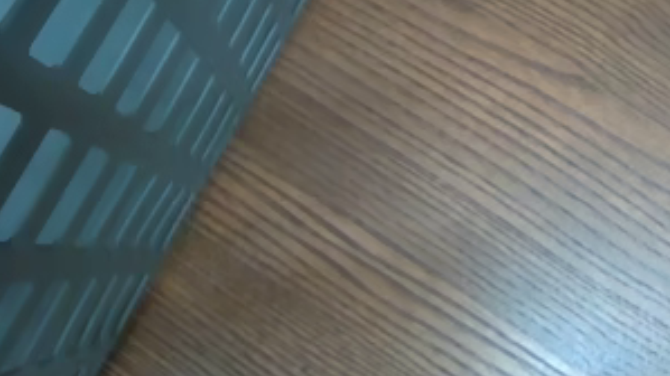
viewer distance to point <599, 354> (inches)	12.8
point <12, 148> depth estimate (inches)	5.7
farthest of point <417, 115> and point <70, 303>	point <417, 115>
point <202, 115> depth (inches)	10.5
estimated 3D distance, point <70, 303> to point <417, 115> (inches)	7.0
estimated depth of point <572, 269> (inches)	13.1
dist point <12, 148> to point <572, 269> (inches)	10.1
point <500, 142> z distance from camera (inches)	13.6
